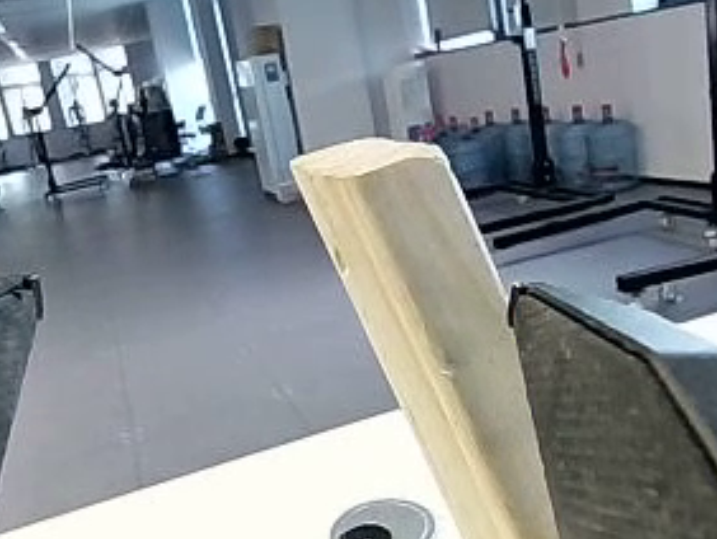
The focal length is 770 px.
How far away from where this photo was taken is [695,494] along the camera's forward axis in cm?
6.4

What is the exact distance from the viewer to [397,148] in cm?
13.7

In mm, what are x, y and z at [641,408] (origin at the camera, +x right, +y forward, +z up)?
(25, 72, -12)

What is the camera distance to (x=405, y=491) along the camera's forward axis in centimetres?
46.5

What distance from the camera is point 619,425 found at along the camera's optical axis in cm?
7.7

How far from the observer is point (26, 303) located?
95 mm

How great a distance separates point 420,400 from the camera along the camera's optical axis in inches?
6.00

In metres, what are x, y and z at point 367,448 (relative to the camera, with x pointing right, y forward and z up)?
(0.005, 0.518, -0.119)

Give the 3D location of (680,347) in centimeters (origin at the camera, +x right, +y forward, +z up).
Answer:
(2.9, 7.3, -0.7)

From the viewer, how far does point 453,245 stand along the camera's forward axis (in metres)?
0.13

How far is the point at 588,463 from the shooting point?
0.276ft

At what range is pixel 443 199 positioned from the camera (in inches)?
5.22
